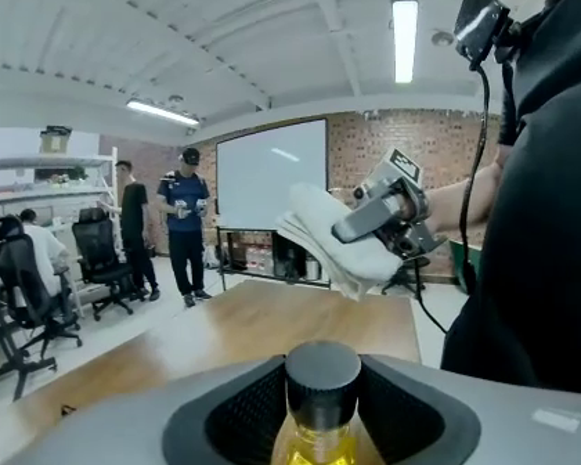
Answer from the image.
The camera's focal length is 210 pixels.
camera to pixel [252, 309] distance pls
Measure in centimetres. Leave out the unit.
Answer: 55.8
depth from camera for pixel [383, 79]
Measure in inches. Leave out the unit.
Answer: 99.5
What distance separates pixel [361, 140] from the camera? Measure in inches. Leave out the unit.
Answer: 112.7
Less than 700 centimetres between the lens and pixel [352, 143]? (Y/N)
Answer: Y.
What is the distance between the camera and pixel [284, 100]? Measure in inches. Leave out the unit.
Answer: 129.3
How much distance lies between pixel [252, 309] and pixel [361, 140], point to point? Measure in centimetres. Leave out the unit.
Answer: 301.2
